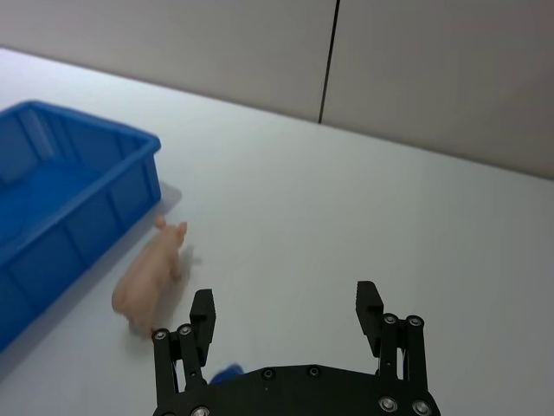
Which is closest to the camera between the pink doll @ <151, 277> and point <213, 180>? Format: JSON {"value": "pink doll @ <151, 277>"}
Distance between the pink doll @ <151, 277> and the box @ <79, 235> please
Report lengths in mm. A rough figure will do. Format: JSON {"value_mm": 81}
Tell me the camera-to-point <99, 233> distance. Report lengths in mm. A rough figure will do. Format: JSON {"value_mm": 296}
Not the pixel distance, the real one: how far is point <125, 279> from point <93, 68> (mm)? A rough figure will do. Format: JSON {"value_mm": 527}
